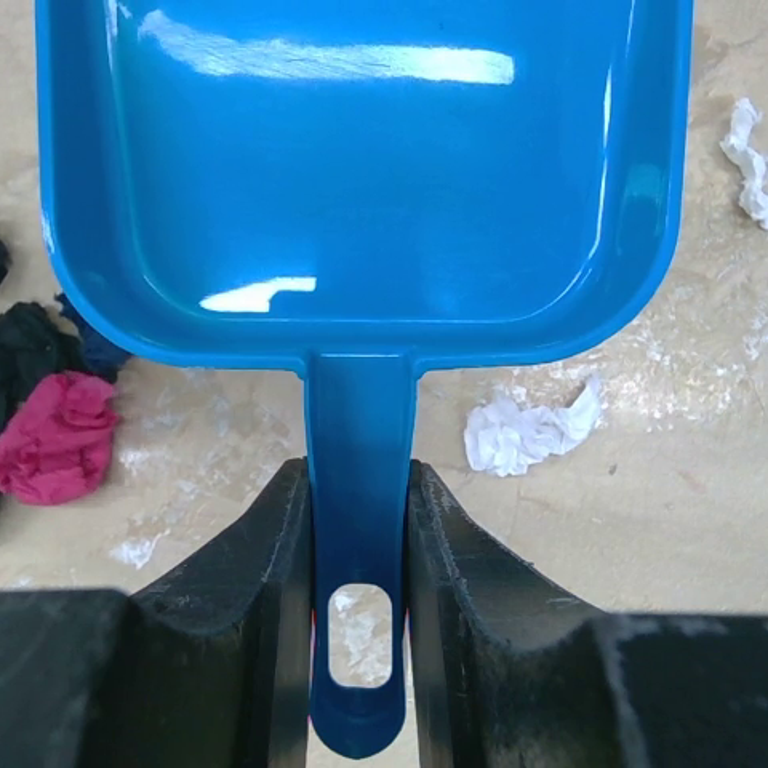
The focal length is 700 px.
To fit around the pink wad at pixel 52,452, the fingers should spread 5.1 cm.
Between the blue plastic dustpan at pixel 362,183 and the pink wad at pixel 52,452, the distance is 27.0 cm.
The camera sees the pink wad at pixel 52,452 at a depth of 34.5 cm.
